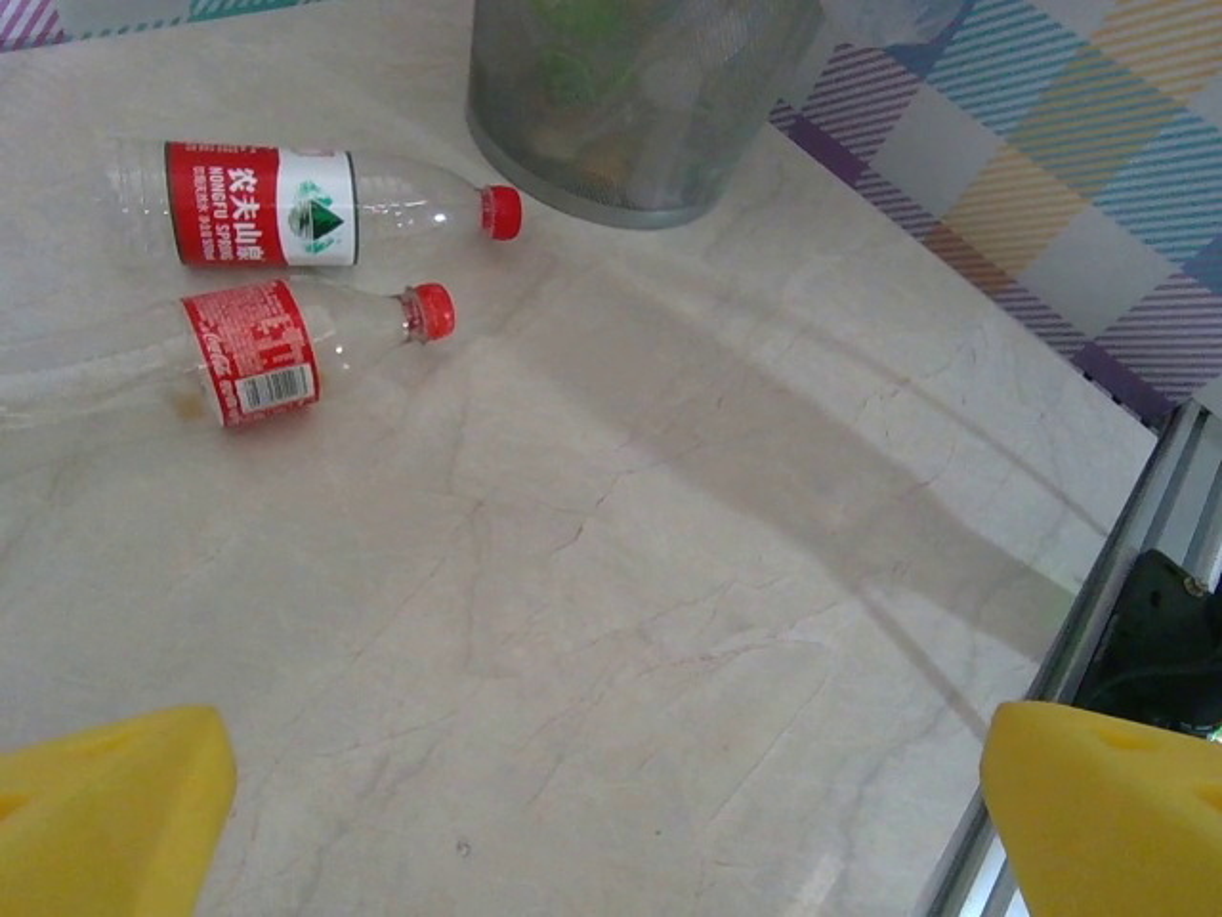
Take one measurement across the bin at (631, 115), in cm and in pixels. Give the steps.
Physical span ≈ 21.4 cm
Opposite edges: (466, 114), (768, 114)
Span in the image = 768 - 466 = 302 px
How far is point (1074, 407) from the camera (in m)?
0.585
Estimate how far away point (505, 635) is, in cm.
35.4
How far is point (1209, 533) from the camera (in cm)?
55.0
